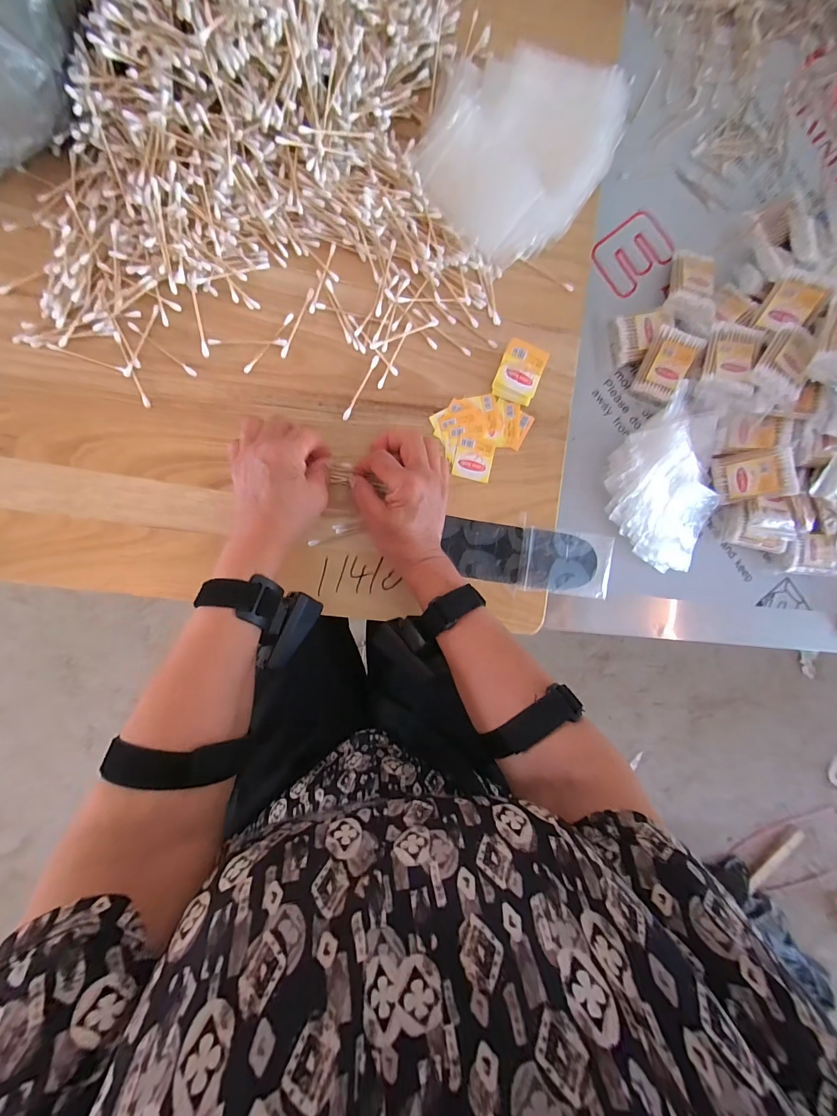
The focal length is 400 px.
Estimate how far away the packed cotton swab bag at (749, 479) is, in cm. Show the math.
Edge pixels: (712, 480), (796, 470)
True span ≈ 10.1 cm
Apparent span = √((796 - 712)² + (480 - 470)²) = 85 px
Distance = focal length × true span / apparent span = 400 × 10.1 / 85 = 47.5 cm
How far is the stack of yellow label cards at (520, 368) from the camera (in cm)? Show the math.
Edge pixels: (530, 344), (508, 401)
True span ≈ 6.2 cm
Apparent span = √((530 - 508)² + (401 - 344)²) = 61 px
Distance = focal length × true span / apparent span = 400 × 6.2 / 61 = 40.7 cm
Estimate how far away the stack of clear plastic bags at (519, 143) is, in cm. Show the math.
Edge pixels: (580, 62), (486, 263)
True span ≈ 21.2 cm
Apparent span = √((580 - 486)² + (263 - 62)²) = 222 px
Distance = focal length × true span / apparent span = 400 × 21.2 / 222 = 38.2 cm
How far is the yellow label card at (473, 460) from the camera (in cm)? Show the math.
Edge pixels: (476, 439), (467, 480)
True span ≈ 4.3 cm
Apparent span = √((476 - 467)² + (480 - 439)²) = 42 px
Distance = focal length × true span / apparent span = 400 × 4.3 / 42 = 41.0 cm
